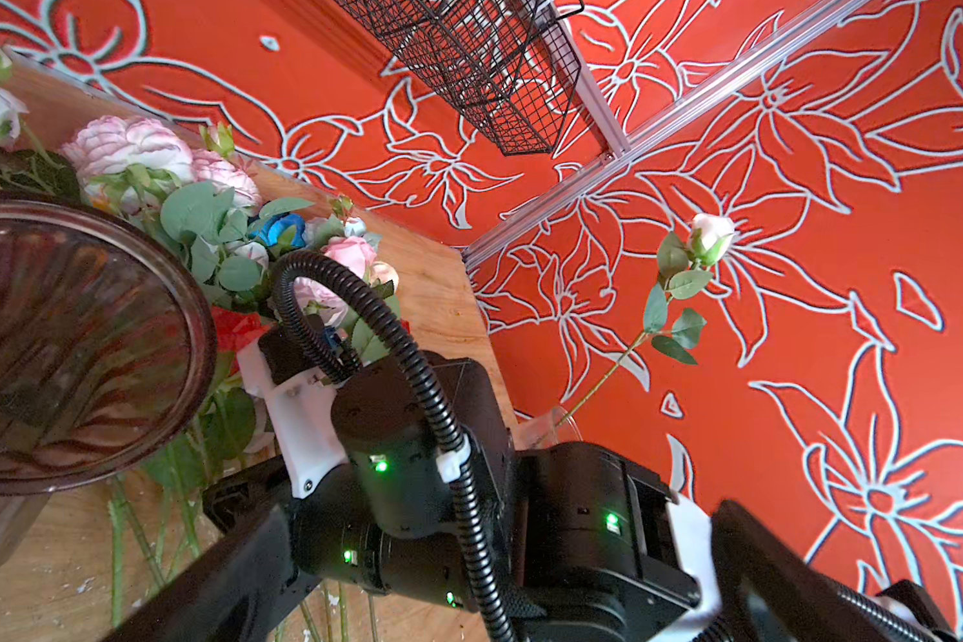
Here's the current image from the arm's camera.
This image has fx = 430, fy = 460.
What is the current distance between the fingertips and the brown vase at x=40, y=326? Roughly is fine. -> 193 mm.
